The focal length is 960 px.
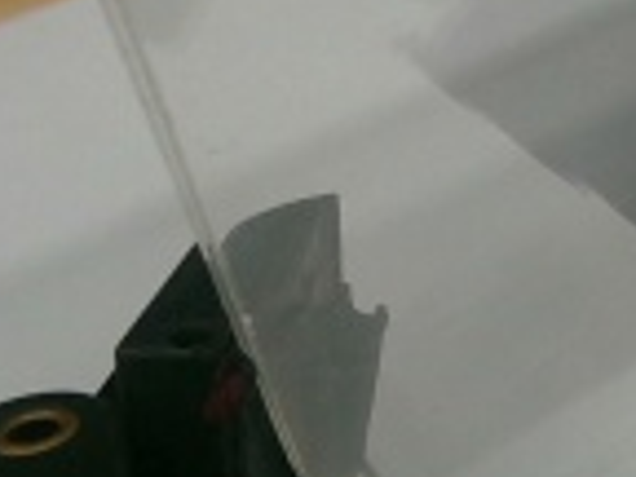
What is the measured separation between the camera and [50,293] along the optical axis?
23.6cm

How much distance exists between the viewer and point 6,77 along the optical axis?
281 mm

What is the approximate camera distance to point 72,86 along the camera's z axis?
0.276 meters

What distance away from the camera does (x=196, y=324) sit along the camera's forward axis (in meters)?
0.081

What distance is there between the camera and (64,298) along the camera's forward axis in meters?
0.235

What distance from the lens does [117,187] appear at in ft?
0.828
